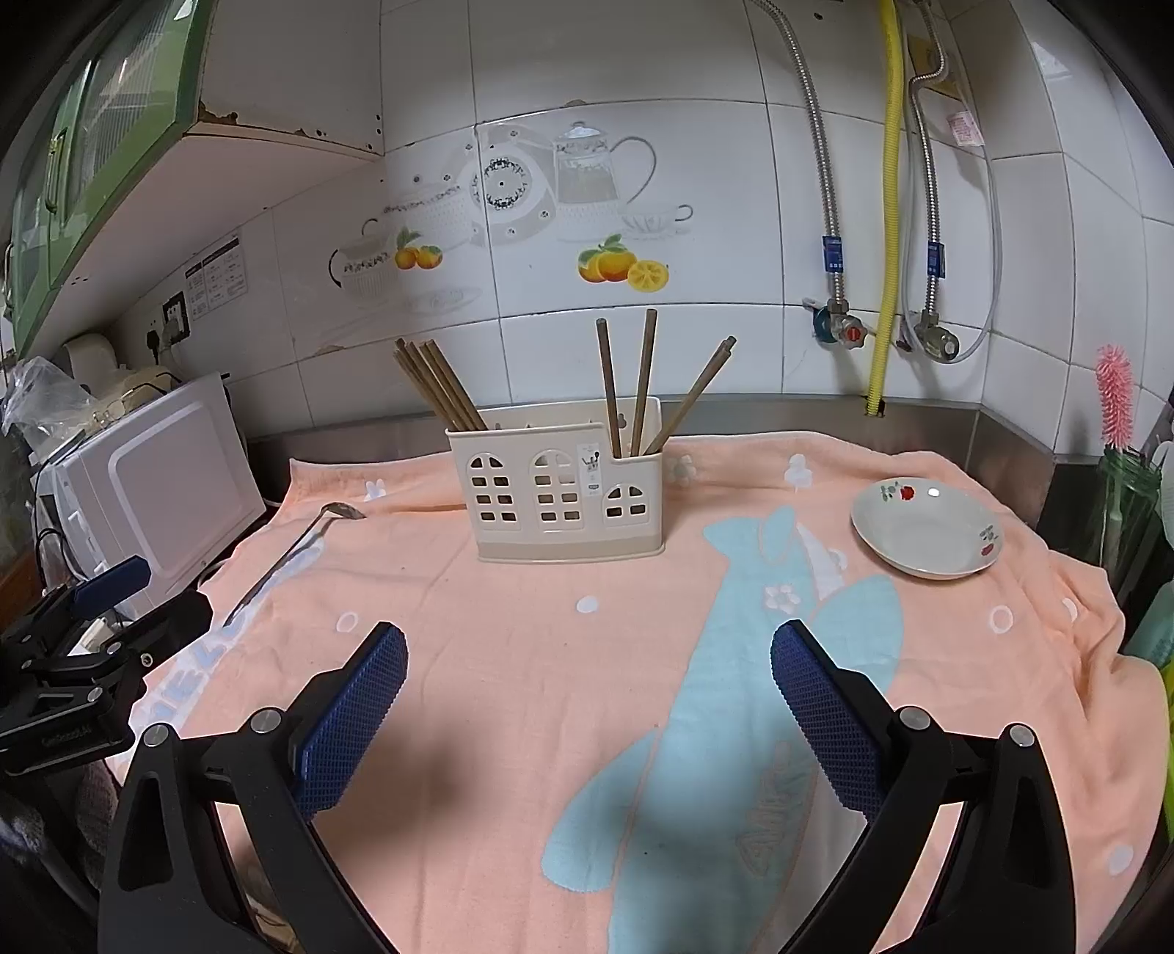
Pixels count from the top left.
Tell me how wide the cream plastic utensil holder at pixel (548, 494) is. (in centimetres)
18.6
What distance separates the yellow pipe at pixel (886, 299) from the camera (centimetres)?
39.6
